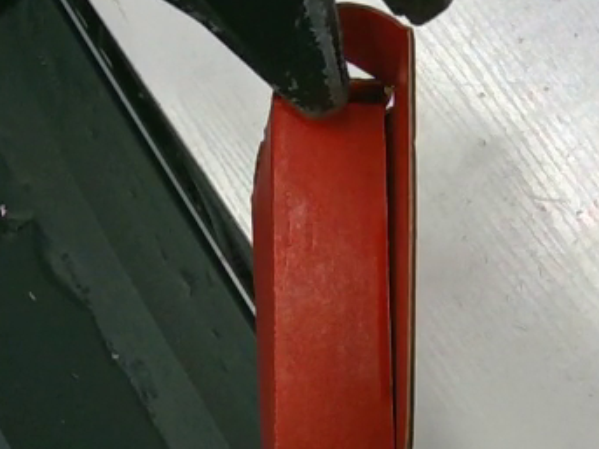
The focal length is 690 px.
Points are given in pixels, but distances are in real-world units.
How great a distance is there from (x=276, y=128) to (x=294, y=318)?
33 millimetres

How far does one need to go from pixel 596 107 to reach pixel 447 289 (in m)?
0.091

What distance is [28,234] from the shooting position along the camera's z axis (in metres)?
0.316

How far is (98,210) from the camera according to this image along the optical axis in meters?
0.309

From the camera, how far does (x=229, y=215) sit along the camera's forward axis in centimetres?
29.7

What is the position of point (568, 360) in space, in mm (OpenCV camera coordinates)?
(106, 54, 262)

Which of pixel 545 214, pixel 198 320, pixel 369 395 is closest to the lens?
pixel 369 395

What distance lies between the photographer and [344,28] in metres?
0.123

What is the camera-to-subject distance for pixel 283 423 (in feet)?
0.369

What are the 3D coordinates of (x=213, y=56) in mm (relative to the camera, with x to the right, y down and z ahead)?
(-36, -70, 302)

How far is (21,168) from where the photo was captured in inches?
12.52

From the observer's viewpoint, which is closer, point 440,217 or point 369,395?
point 369,395

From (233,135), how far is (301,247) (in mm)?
187

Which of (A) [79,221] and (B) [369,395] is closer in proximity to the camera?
(B) [369,395]

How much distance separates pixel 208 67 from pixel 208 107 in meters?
0.017

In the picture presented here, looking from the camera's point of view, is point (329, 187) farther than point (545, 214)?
No

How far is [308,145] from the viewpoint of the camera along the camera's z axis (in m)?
0.120

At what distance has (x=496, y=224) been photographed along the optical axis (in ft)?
0.890

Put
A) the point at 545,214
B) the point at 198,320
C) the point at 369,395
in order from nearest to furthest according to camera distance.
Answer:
the point at 369,395 → the point at 545,214 → the point at 198,320

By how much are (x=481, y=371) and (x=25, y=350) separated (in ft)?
0.663

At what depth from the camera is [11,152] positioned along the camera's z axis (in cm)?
32.0

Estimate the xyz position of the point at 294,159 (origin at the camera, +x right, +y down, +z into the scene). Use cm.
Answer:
(-0.1, -1.1, 12.0)

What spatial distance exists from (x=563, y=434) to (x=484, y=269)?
73 mm
